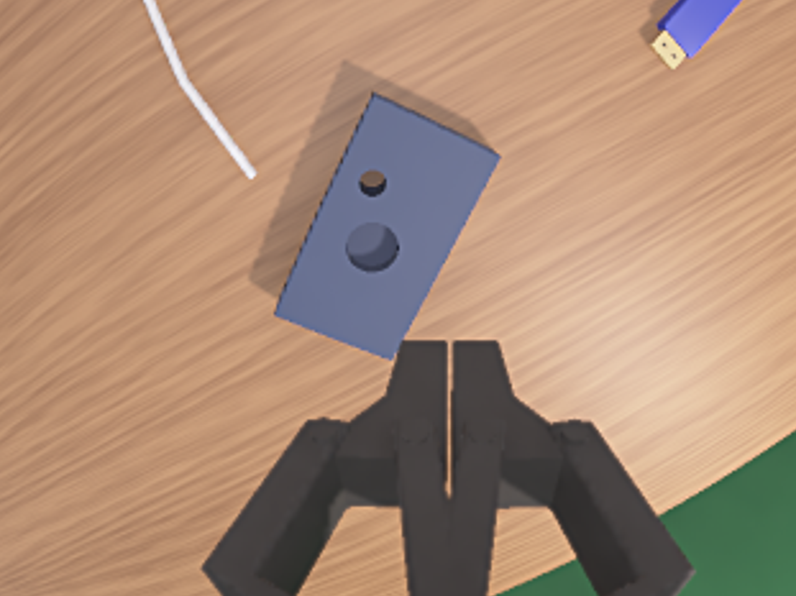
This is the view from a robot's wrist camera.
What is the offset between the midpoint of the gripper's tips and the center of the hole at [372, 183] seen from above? 1.7 cm
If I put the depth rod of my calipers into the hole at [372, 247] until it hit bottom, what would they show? 0.6 cm
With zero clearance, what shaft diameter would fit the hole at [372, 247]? 2.0 cm
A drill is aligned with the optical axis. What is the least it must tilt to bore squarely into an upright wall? 64 deg
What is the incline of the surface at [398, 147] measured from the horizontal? 0 deg
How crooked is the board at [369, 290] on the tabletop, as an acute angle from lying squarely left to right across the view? 65 deg
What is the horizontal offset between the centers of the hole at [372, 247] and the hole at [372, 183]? 2.4 cm
